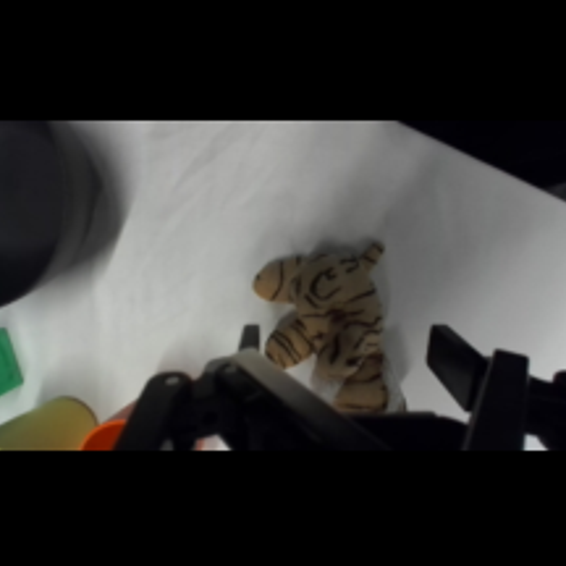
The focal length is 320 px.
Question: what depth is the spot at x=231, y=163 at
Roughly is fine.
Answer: 24 cm

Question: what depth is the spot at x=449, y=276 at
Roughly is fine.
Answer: 24 cm

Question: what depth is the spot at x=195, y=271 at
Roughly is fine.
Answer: 26 cm

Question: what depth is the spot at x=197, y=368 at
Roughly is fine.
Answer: 27 cm

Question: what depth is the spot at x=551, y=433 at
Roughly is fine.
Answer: 10 cm

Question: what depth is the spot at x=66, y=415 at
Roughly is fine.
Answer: 27 cm

